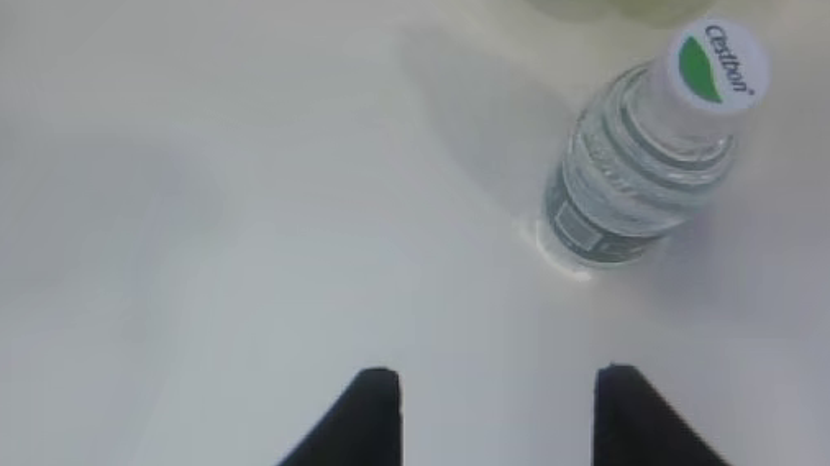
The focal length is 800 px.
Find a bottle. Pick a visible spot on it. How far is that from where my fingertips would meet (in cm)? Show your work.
Where the fingertips would meet: pixel (499, 425), depth ≈ 12.0 cm
Bottle: pixel (650, 153), depth ≈ 27.1 cm
Ahead = object depth - fingertip depth = 27.1 - 12.0 = 15.1 cm
Right of the fingertips ≈ 5.3 cm
Down from the fingertips ≈ -5.2 cm
Distance = √(ahead² + right² + down²) = √(15.1² + 5.3² + (-5.2)²) = 16.8 cm
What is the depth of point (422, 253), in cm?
39.5
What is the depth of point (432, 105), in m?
0.415
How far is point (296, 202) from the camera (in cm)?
39.6
